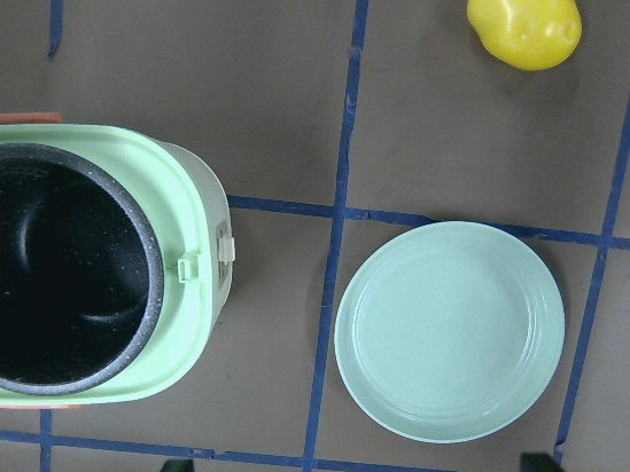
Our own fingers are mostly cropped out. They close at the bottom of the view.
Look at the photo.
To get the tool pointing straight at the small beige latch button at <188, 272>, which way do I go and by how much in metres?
left 0.080 and up 0.048
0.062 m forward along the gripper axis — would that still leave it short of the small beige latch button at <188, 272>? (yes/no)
Yes
